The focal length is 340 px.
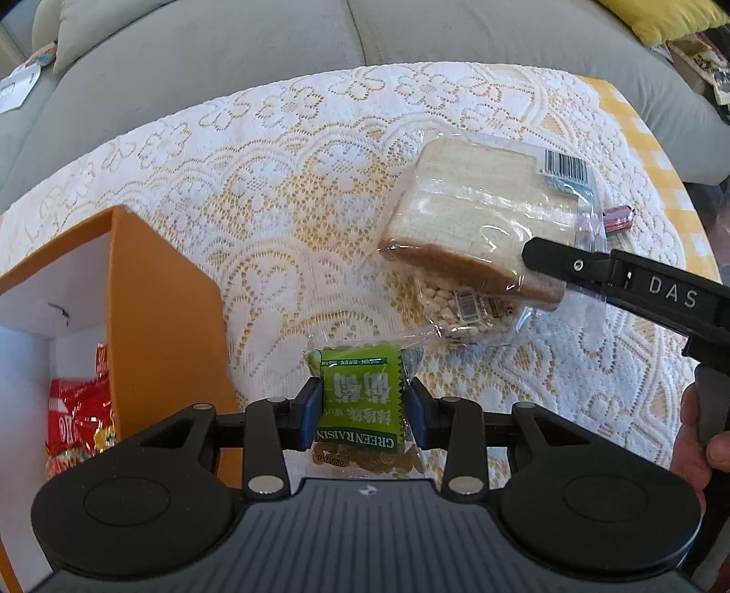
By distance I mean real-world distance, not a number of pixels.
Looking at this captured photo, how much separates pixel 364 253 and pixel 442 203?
68mm

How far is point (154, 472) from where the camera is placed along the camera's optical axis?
5.7 cm

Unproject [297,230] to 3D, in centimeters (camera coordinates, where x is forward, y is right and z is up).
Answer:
(24.4, -5.1, 5.5)

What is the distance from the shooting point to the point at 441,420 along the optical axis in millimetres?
97

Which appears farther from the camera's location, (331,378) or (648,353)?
(648,353)

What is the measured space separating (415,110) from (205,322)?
0.825 feet

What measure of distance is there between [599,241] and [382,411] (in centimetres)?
18.0

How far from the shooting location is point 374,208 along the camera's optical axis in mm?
246

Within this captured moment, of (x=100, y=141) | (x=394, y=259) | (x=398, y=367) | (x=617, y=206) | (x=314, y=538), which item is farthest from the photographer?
(x=100, y=141)

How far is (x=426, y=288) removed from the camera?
0.208 m

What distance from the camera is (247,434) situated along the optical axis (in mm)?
78

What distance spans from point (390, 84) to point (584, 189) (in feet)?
0.700

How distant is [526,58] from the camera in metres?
0.322

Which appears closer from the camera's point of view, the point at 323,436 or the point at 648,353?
the point at 323,436

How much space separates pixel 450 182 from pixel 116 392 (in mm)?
205

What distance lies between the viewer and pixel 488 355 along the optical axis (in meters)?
0.212

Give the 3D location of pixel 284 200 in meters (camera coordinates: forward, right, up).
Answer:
(0.251, -0.064, 0.081)

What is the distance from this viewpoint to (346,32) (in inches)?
13.94

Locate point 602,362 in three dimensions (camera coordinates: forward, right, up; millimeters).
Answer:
(206, 175, -43)

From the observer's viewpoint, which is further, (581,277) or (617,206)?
(617,206)

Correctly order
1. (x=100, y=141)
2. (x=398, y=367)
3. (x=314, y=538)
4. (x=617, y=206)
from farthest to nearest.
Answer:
(x=100, y=141) > (x=617, y=206) > (x=398, y=367) > (x=314, y=538)

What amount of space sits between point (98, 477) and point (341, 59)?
443mm

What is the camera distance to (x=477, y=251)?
0.596 ft
